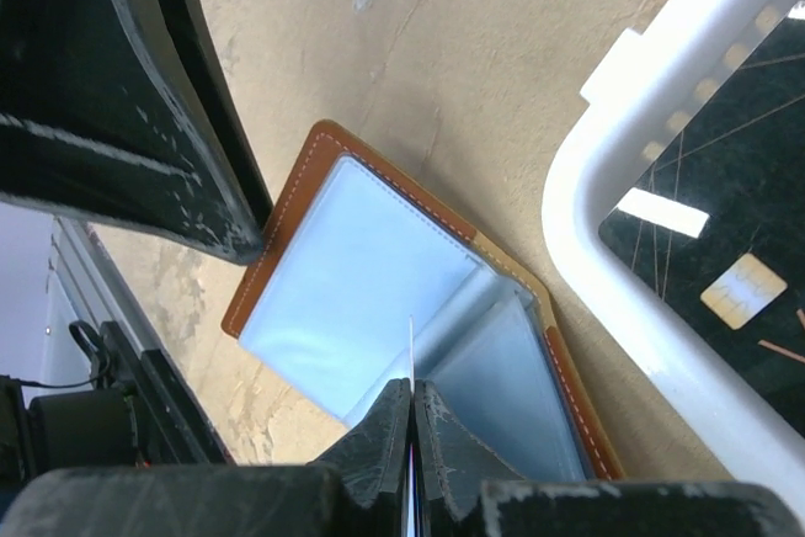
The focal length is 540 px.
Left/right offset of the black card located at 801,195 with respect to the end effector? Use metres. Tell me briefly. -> About 0.063 meters to the right, I think.
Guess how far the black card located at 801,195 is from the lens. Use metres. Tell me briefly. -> 0.085 meters or so.
